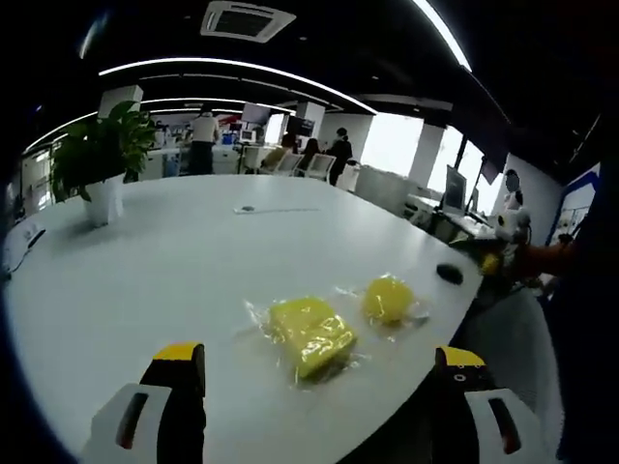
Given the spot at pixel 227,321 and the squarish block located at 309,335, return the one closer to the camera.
squarish block located at 309,335
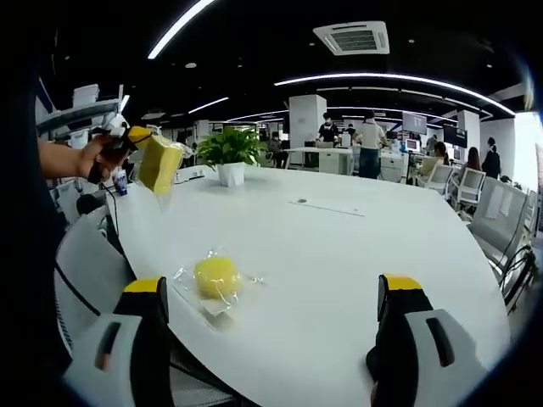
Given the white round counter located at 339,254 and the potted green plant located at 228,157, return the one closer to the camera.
white round counter
